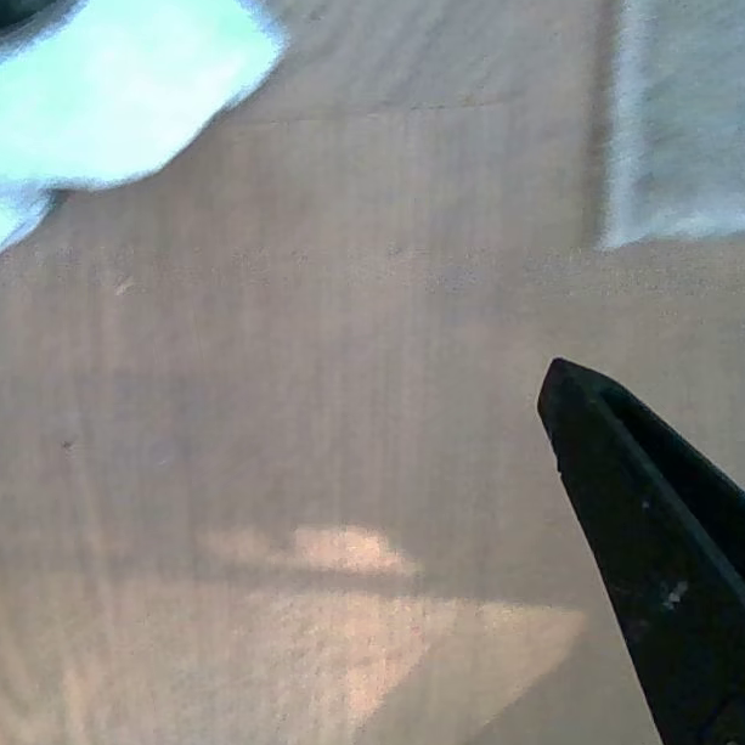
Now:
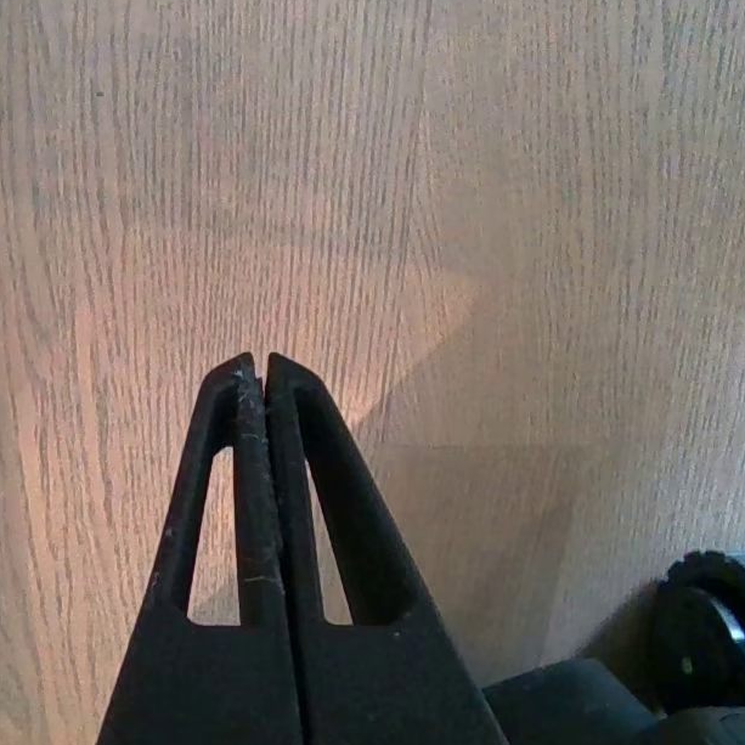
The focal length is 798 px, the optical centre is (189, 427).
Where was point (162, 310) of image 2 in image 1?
[171, 673]
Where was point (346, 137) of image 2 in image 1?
[401, 469]
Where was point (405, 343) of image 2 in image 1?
[487, 688]
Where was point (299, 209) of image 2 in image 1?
[342, 553]
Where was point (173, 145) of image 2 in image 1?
[171, 493]
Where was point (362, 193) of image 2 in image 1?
[425, 530]
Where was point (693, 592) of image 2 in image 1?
out of view
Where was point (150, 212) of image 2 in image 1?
[147, 569]
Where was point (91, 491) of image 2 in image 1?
out of view
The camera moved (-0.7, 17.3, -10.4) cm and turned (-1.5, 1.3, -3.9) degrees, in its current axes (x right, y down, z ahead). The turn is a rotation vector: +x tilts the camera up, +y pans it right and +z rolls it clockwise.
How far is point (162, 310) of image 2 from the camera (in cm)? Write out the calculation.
In image 1: (171, 673)
Lens distortion: small
With the camera's turn undone = (171, 673) rotated by (1.5, -1.3, 3.9) degrees = (137, 648)
Parallax in y = 648 - 310 = 338 px
Pixels from centre = 648 - 427 = 221 px
Depth = (focal length · move down - pixels from centre · move ahead) / parallax = (798 · 17.3 - 221 · (-10.4)) / 338 = (13805.4 - (-2298.4)) / 338 = 16103.8 / 338 = 47.6 cm
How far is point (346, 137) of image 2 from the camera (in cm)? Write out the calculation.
In image 1: (401, 469)
Lens distortion: small
With the camera's turn undone = (401, 469) rotated by (1.5, -1.3, 3.9) degrees = (379, 462)
Parallax in y = 462 - 137 = 325 px
Pixels from centre = 462 - 427 = 35 px
Depth = (focal length · move down - pixels from centre · move ahead) / parallax = (798 · 17.3 - 35 · (-10.4)) / 325 = (13805.4 - (-364)) / 325 = 14169.4 / 325 = 43.6 cm
